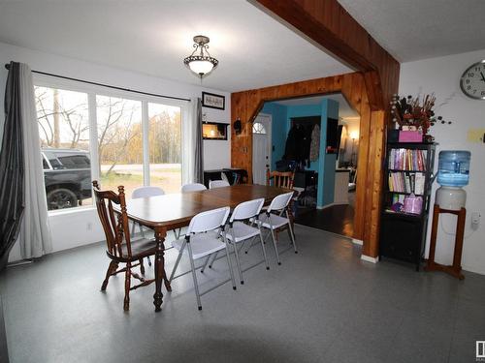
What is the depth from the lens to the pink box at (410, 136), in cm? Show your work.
Edge pixels: (398, 136), (423, 136)
Real size parallel to the image plane: about 27.4 cm
Size in pixels = 423 - 398 = 25 px
Focal length: about 260 px
Depth = focal length * real size / size in pixels = 260 * 27.4 / 25 = 285.0 cm
